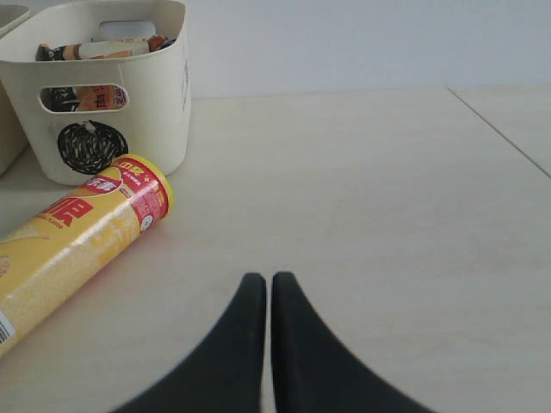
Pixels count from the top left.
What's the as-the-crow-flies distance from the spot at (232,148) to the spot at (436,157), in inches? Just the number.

9.7

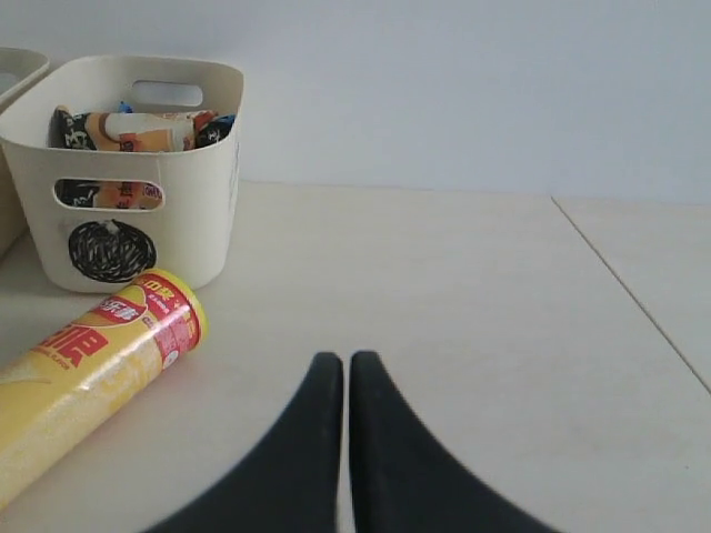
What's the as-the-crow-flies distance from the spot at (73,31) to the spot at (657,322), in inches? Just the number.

25.9

